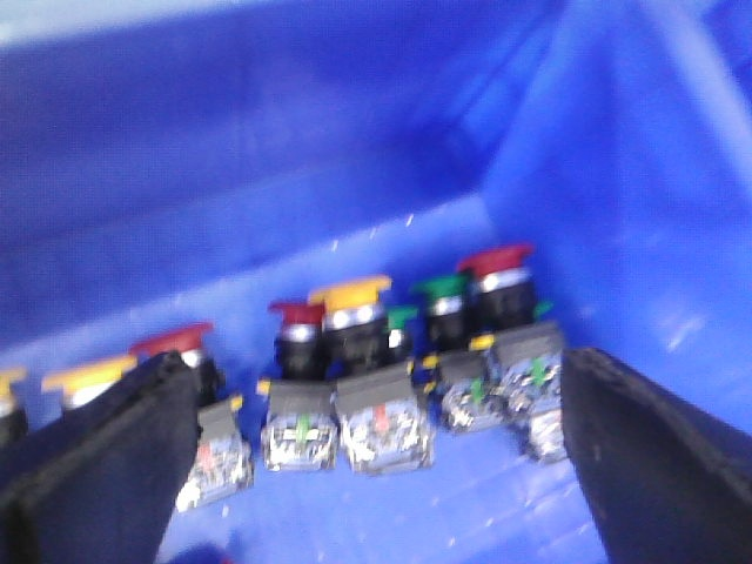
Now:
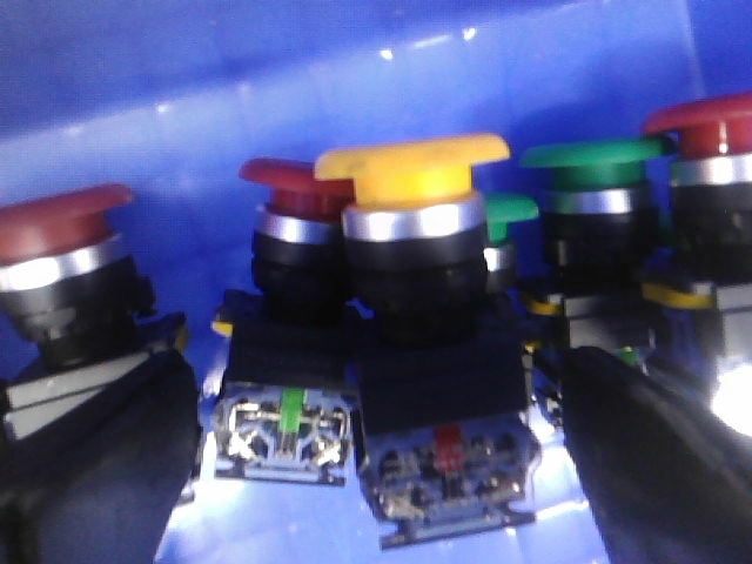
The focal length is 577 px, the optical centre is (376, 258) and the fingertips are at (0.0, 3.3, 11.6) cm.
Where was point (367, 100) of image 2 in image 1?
[327, 268]
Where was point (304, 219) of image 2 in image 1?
[302, 326]
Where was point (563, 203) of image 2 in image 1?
[430, 311]
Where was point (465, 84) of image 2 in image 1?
[374, 256]
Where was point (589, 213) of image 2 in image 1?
[442, 314]
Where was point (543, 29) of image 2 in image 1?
[412, 227]
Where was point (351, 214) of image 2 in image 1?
[325, 317]
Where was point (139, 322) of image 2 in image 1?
[219, 392]
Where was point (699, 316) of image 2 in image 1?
[492, 350]
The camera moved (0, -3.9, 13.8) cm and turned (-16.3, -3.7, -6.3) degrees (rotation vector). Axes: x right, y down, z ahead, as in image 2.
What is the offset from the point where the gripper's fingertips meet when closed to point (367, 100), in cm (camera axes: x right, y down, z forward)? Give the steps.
Same point in image 1: (327, 268)
Lens distortion: small
Without the rotation = (327, 268) rotated by (16.3, 3.7, 6.3) degrees = (372, 97)
Shift in x = 372 - 367 = 5 px, too small to triangulate
Depth: about 16.4 cm
Right of the camera = (x - centre x) * depth / focal length = (367 - 376) * 16.4 / 577 = -0.3 cm
Down from the camera = (y - centre y) * depth / focal length = (100 - 258) * 16.4 / 577 = -4.5 cm
Offset = (right, down, depth) - fingertips = (-0.3, -4.5, 16.4) - (0.0, 3.3, 11.6) = (-0.3, -7.8, 4.8) cm
Would the fingertips close on that exact spot? no
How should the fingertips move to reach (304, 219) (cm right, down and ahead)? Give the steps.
Same point in image 1: (302, 326)
Lens distortion: small
Without the rotation = (302, 326) rotated by (16.3, 3.7, 6.3) degrees = (341, 154)
Shift in y = 154 - 219 = -65 px
Pixels from centre = 154 - 258 = -104 px
Depth = (focal length * move down - pixels from centre * move ahead) / shift = (577 * (-3.9) - (-104) * 13.8) / (-65) = (-2250.3 - (-1435.2)) / (-65) = -815.1 / (-65) = 12.5 cm
Right of the camera = (x - centre x) * depth / focal length = (304 - 376) * 12.5 / 577 = -1.6 cm
Down from the camera = (y - centre y) * depth / focal length = (219 - 258) * 12.5 / 577 = -0.8 cm
Offset = (right, down, depth) - fingertips = (-1.6, -0.8, 12.5) - (0.0, 3.3, 11.6) = (-1.6, -4.1, 0.9) cm
Would the fingertips close on that exact spot? no
